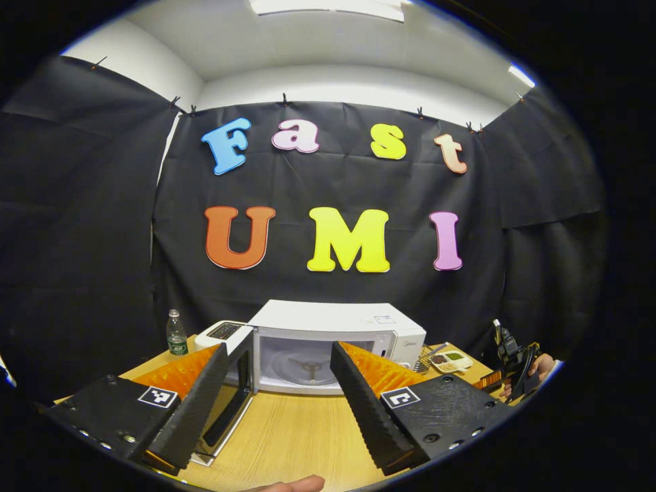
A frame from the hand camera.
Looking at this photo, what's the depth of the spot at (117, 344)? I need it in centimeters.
~46.5 cm
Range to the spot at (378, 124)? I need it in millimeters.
~942 mm
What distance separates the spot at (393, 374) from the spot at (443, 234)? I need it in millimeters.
~922 mm
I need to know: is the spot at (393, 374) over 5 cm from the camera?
yes
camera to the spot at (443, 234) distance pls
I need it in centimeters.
~87.5 cm
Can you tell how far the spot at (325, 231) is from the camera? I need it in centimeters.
~86.9 cm
